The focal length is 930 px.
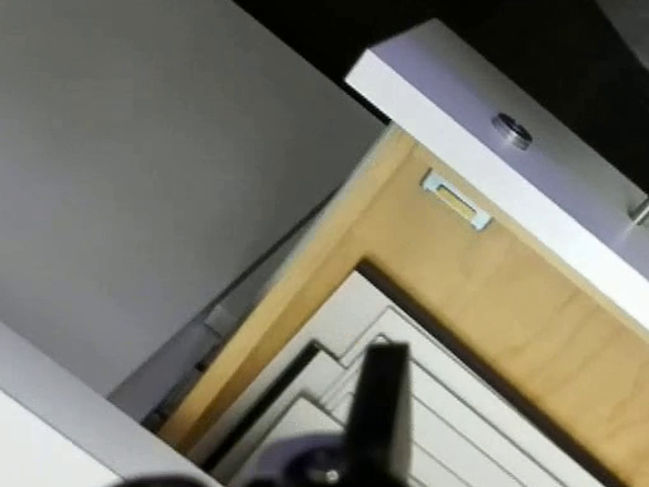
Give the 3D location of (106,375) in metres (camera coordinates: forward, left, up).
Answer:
(0.559, 0.122, -0.076)

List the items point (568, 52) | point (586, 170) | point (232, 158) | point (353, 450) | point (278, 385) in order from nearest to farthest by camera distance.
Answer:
point (353, 450)
point (586, 170)
point (278, 385)
point (232, 158)
point (568, 52)

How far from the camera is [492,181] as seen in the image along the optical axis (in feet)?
1.415

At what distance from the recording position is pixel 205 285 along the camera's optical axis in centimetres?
68.6

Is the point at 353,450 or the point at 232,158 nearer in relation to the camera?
the point at 353,450

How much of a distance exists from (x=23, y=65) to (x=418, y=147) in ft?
1.437

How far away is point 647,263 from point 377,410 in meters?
0.345

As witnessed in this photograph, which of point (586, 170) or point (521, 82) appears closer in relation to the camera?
point (586, 170)

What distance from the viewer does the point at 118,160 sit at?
75.2 centimetres

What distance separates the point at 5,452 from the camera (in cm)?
49.2

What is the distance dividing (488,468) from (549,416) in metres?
0.051

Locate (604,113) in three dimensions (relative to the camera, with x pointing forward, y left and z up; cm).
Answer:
(113.0, -34.9, 16.5)

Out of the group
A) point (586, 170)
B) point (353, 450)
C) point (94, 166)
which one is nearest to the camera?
point (353, 450)

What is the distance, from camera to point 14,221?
2.039 ft

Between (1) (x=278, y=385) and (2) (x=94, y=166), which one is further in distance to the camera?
(2) (x=94, y=166)

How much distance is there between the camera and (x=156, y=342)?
60.5 centimetres

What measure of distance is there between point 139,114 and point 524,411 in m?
0.442

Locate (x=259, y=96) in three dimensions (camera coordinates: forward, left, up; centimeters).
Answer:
(102.2, 6.5, 15.6)

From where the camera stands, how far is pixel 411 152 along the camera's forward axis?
1.502ft

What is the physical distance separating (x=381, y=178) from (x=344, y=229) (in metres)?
0.033

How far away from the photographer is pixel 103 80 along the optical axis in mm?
838

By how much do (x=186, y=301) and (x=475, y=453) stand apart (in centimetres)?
22.3

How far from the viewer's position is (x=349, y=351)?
57.8 centimetres
